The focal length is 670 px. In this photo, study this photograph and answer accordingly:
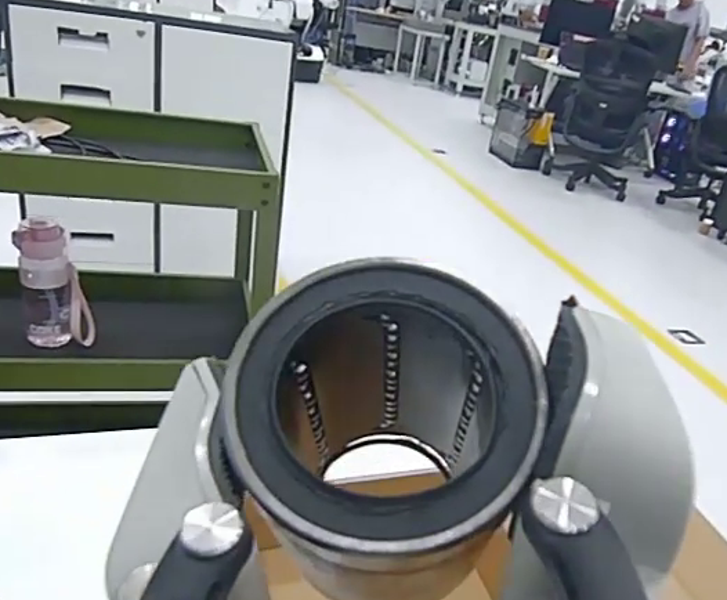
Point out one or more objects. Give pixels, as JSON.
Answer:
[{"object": "metal sleeve", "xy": [386, 560]}]

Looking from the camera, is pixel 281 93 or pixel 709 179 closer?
pixel 281 93

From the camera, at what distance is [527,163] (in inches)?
172.65

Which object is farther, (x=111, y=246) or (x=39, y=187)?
(x=111, y=246)

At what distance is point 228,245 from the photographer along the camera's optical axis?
6.917ft

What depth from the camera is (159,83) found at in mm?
1791

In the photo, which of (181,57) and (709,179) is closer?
(181,57)

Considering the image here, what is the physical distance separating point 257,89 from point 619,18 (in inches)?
136.62

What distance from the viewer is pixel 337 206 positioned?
10.233 feet

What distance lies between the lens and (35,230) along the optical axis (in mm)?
1094

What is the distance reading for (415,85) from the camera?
20.278 feet

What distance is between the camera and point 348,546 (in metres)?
0.096

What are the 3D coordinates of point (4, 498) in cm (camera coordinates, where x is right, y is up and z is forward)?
(-32.5, -17.7, 59.9)

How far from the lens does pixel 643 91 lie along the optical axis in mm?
4021

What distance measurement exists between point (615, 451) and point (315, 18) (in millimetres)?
5906

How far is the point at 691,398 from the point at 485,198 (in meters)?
1.900

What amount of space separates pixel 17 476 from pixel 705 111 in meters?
4.067

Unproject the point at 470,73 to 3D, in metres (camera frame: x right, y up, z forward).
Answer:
(0.927, 2.016, 5.960)
